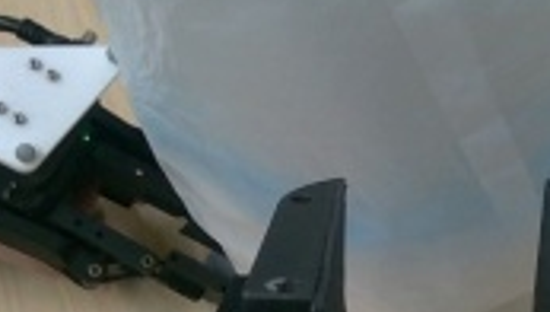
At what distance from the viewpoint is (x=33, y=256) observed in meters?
0.316

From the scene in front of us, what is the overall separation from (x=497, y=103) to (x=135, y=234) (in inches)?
10.98

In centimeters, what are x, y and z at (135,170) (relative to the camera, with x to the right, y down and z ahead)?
(-6.2, 0.7, 32.6)

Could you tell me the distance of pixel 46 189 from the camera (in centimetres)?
30.2

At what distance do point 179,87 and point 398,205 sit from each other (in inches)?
2.40

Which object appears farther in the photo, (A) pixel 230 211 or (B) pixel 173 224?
(B) pixel 173 224

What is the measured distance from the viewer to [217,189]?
20.8cm

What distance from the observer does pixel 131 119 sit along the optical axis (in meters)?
0.445

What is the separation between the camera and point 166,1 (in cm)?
14.8

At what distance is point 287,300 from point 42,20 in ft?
1.612

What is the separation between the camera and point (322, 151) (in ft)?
0.538

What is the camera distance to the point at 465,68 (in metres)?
0.139

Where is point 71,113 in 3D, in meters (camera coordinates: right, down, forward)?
(-0.073, -0.015, 0.265)

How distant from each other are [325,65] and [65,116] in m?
0.149

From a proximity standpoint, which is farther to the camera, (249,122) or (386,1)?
(249,122)

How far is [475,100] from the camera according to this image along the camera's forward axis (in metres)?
0.145

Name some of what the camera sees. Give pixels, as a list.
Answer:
- clear plastic liner [449, 11]

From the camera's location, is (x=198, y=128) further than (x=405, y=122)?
Yes
